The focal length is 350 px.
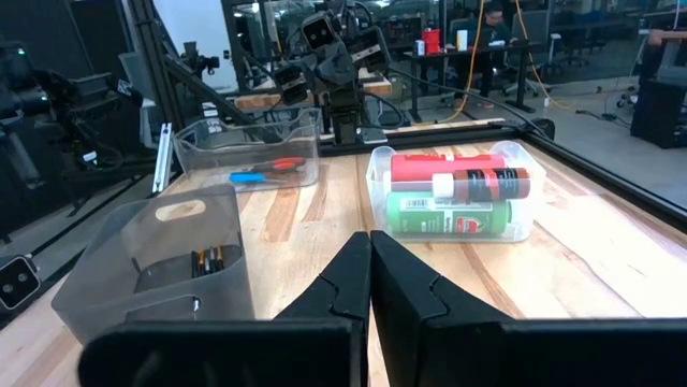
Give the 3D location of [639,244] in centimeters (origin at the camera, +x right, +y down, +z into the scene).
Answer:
(32.5, 5.6, 37.9)

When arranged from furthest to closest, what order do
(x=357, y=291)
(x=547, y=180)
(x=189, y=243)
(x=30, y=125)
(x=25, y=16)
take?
(x=25, y=16), (x=30, y=125), (x=547, y=180), (x=189, y=243), (x=357, y=291)

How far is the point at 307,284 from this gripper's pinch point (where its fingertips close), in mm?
278

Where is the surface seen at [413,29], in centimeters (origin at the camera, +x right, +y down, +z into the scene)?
(78.3, -179.3, 381.9)

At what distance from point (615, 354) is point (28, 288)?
512 millimetres

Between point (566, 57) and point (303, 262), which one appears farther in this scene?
point (566, 57)

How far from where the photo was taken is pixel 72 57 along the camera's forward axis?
278.2 centimetres

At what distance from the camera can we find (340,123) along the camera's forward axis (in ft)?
2.386

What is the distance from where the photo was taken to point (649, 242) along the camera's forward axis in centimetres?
38.1

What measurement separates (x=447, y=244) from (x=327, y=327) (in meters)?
0.402

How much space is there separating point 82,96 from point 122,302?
71.6 cm

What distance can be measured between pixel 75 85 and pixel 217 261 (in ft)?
2.066

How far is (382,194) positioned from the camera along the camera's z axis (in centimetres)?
41.5

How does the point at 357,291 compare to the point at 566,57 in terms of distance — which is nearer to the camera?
the point at 357,291

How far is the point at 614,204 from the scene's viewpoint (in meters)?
0.459

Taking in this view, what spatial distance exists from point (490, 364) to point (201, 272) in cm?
41.7

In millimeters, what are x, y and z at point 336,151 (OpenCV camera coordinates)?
(-13, -91, 755)

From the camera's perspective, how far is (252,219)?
0.524 metres

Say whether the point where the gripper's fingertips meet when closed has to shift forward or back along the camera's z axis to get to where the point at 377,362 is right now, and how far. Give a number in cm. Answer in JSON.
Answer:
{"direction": "forward", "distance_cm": 16.4}

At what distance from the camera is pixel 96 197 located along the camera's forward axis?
9.991ft

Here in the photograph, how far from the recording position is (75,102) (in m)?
0.747

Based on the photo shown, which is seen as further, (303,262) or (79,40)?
(79,40)

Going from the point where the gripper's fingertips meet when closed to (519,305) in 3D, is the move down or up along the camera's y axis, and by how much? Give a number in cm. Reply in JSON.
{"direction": "down", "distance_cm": 8.4}

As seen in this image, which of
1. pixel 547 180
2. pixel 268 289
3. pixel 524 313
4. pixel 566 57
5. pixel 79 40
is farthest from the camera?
pixel 566 57

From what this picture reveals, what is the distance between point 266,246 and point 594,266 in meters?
0.368

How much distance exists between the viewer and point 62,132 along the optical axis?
0.752 m

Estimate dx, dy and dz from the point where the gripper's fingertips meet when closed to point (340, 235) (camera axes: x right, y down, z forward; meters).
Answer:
(-0.013, 0.037, 0.346)
